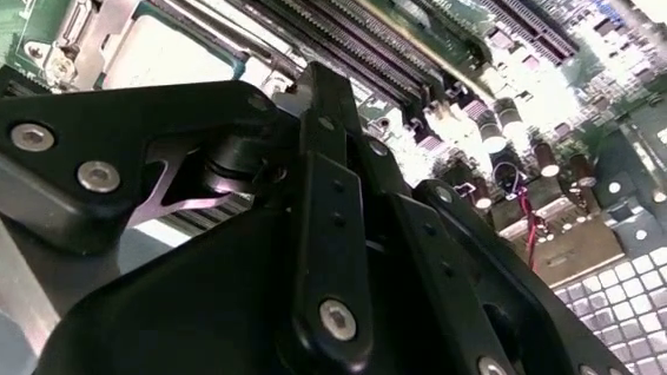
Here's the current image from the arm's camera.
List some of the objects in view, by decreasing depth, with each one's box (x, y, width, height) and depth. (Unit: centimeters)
- black cylindrical capacitor: [473, 177, 18, 33]; 19.1 cm
- black cylindrical capacitor: [569, 153, 27, 35]; 18.1 cm
- black cylindrical capacitor: [534, 143, 26, 35]; 17.9 cm
- black cylindrical capacitor: [478, 117, 30, 37]; 17.5 cm
- red wire: [519, 190, 18, 81]; 17.3 cm
- black cylindrical capacitor: [497, 100, 26, 34]; 17.2 cm

